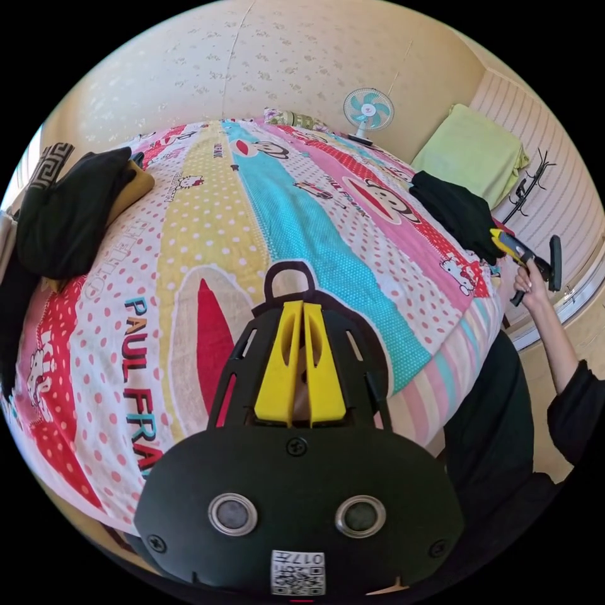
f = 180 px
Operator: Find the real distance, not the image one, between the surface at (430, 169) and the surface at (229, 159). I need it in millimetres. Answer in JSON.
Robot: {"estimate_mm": 2443}
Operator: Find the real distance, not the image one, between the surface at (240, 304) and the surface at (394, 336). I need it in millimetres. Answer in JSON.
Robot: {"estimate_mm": 157}
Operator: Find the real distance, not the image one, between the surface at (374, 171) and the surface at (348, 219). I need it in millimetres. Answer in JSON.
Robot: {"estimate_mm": 505}
